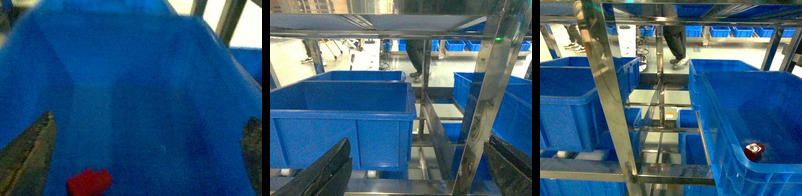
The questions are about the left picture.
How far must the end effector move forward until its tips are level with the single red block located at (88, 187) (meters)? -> 0.14 m
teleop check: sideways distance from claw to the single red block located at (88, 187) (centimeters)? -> 5 cm left
